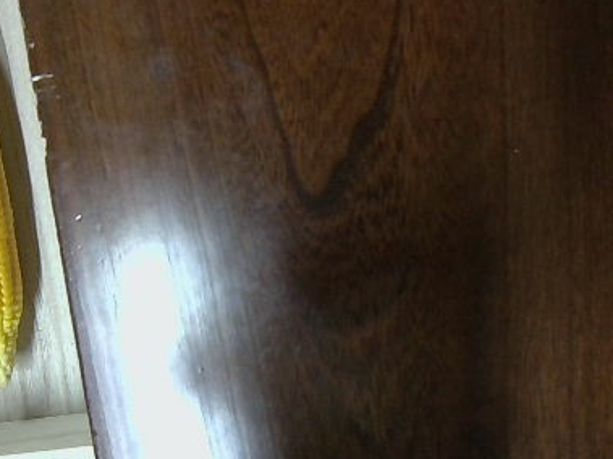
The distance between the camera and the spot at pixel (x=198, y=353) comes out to 28.8 cm.
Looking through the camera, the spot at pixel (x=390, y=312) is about 28.6 cm away.
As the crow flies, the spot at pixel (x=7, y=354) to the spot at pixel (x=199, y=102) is 21.7 cm.
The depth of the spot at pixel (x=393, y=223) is 28.3 cm.
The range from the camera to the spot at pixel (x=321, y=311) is 28.7 cm.
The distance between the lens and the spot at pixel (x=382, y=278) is 28.5 cm.
